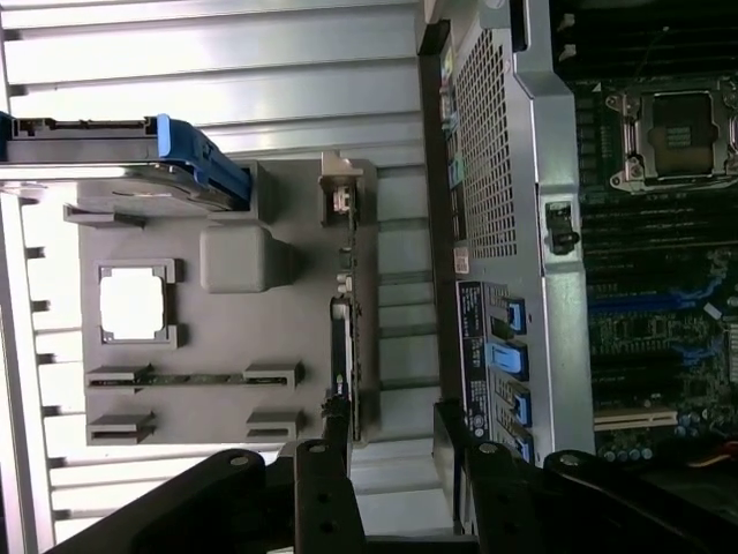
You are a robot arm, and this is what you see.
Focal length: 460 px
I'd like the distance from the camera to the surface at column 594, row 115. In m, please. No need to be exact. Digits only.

0.32

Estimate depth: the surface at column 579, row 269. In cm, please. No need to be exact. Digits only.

17

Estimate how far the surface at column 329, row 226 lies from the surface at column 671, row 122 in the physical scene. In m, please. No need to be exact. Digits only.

0.25

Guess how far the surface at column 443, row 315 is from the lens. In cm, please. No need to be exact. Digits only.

33

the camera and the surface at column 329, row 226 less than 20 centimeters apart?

no

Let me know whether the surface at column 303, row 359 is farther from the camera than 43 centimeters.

no

